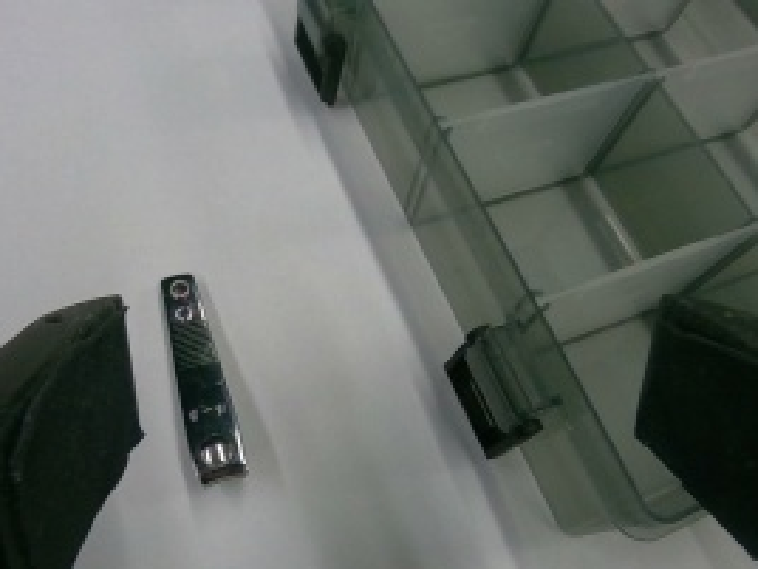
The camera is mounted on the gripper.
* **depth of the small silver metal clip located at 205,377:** 14.9 cm.
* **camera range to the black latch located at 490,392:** 13.9 cm.
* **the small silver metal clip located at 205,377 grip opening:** 1.1 cm.
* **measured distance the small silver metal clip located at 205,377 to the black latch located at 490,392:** 6.7 cm.
